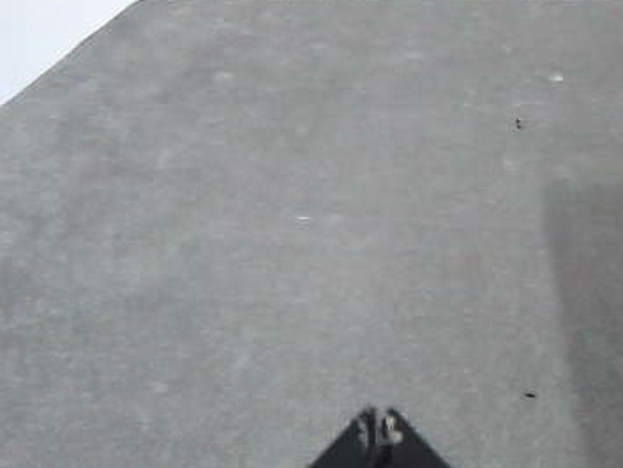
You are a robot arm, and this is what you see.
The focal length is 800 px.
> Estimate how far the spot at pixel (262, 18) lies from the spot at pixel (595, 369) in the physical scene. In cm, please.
approx. 48.9cm
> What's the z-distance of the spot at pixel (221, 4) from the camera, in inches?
approx. 29.4in
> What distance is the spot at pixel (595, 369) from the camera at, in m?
approx. 0.303m
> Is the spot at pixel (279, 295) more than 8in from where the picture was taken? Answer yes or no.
yes
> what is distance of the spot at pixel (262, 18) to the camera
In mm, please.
approx. 703mm
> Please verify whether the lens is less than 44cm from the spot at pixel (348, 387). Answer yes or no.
yes
